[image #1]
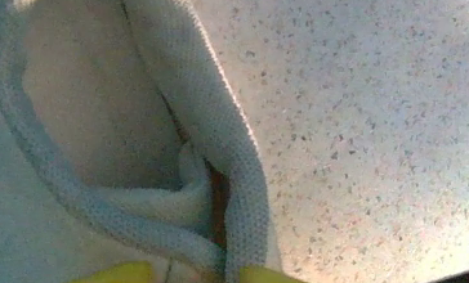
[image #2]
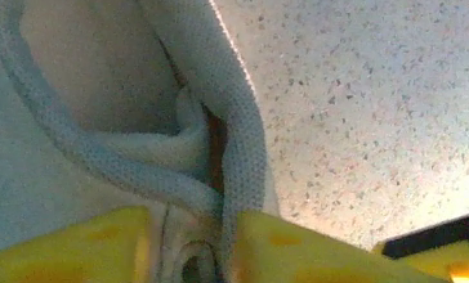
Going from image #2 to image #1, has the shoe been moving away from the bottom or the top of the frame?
the top

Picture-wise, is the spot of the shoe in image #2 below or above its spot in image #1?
above

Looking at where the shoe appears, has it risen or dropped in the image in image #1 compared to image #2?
dropped

